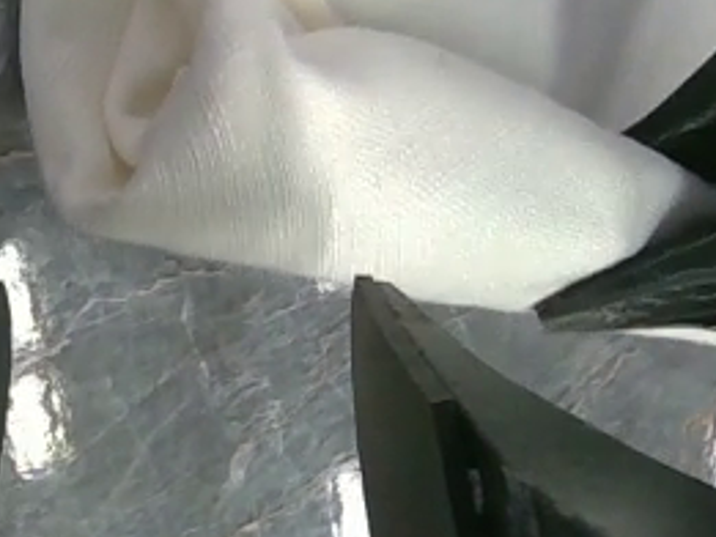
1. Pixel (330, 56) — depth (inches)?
6.5 in
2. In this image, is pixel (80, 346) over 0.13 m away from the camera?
yes
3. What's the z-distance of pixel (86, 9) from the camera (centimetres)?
16.7 cm
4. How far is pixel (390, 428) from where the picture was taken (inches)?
4.8 in
